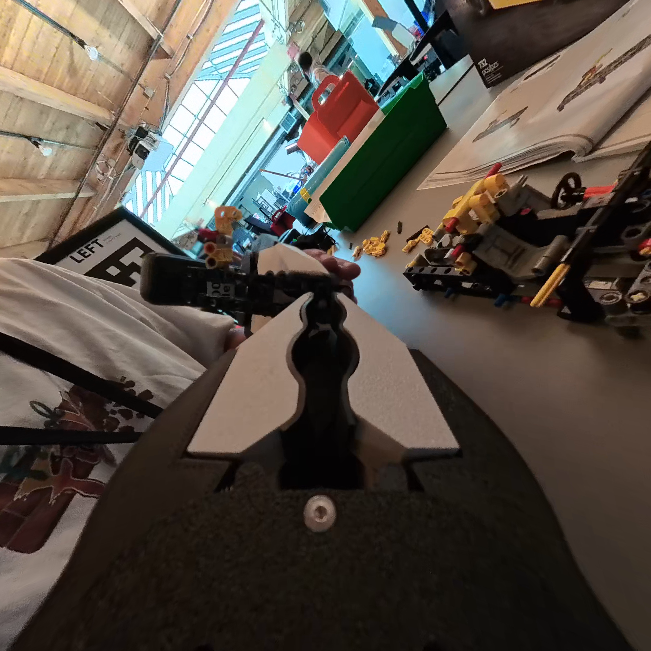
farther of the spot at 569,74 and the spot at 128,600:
the spot at 569,74
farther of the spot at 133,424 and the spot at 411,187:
the spot at 411,187
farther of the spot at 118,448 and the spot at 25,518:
the spot at 118,448
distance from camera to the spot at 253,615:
3.9 centimetres
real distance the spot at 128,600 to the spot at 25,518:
24.5 centimetres
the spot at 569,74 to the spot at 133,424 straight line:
57.3 centimetres
